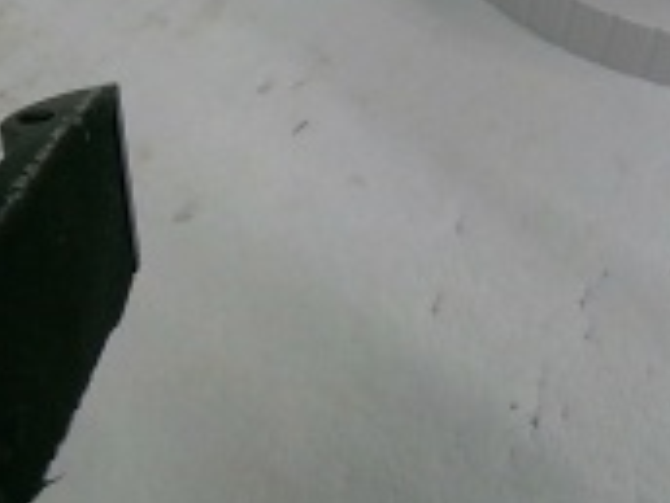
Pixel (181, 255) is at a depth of 6.6 inches.
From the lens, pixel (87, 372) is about 3.8 inches away.
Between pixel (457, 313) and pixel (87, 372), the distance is 3.2 inches.
